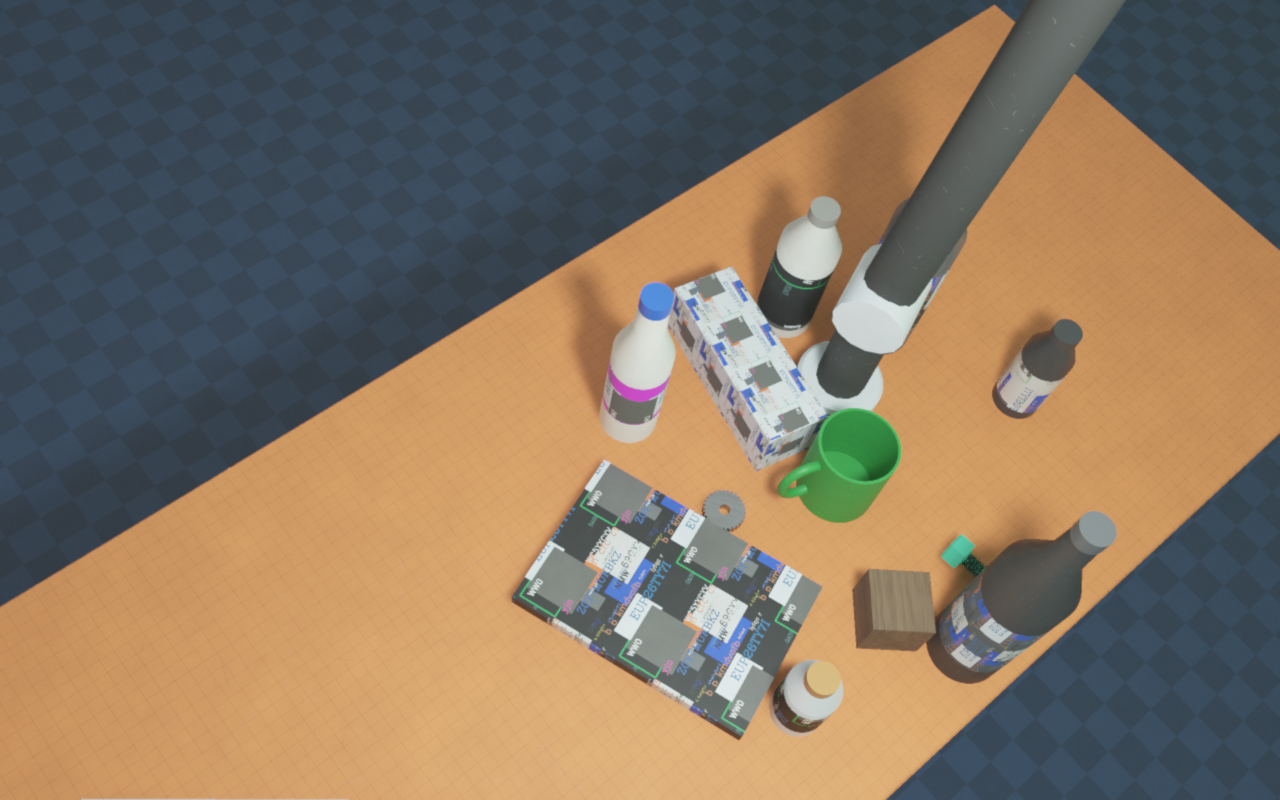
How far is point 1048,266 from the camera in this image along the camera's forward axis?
4.819 feet

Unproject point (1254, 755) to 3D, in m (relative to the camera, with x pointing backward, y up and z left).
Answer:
(-1.895, -0.537, -0.929)

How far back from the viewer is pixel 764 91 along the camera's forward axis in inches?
94.92

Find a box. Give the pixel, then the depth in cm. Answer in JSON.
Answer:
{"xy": [745, 368], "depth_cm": 127.1}

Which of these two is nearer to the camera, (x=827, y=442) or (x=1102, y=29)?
(x=1102, y=29)

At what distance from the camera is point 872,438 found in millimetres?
1264

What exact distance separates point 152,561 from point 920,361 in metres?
0.818

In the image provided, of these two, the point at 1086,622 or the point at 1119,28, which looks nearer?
the point at 1086,622

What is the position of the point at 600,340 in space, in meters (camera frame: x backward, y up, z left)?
(-1.348, 0.064, 0.042)

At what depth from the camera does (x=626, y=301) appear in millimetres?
1375

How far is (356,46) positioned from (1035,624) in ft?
5.792

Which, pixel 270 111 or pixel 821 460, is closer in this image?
pixel 821 460

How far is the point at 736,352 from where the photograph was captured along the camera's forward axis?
50.34 inches

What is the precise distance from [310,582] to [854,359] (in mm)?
567

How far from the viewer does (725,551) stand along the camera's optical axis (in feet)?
4.038

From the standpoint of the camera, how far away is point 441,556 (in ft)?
3.973

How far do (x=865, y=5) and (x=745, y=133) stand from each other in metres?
0.447

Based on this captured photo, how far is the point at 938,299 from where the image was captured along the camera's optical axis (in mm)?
1427
